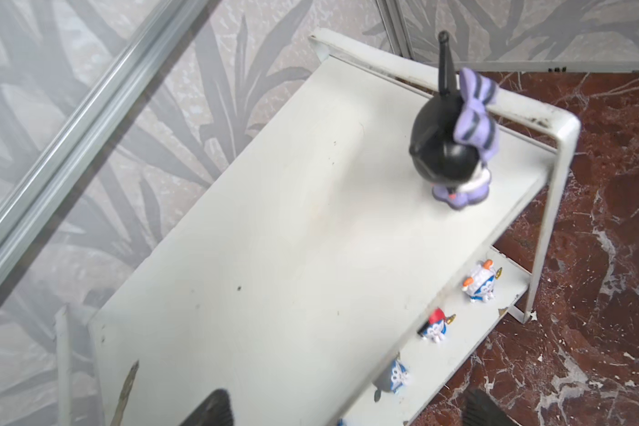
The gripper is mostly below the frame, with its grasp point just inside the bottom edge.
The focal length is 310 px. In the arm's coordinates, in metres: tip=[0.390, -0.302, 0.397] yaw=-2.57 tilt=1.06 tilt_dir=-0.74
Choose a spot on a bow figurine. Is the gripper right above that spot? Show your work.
Bow figurine: pixel (457, 153)
Where the gripper would land: (393, 413)
Error right in the picture ~ 0.048 m
Error up in the picture ~ 0.078 m
Picture right, in the arm's axes = (cos(yaw), sin(yaw)) = (cos(-2.57), sin(-2.57)) = (-0.841, -0.541)
Picture up, in the arm's axes = (-sin(yaw), cos(yaw)) = (0.541, -0.841)
Move = error right * picture right + error up * picture up = 0.048 * (-0.841, -0.541) + 0.078 * (0.541, -0.841) = (0.002, -0.092) m
New position = tip + move = (0.390, -0.302) + (0.002, -0.092) = (0.392, -0.394) m
Length of the move = sqrt(0.002**2 + (-0.092)**2) = 0.092 m
Lined up (within 0.02 m)? 0.092 >= 0.02, so no
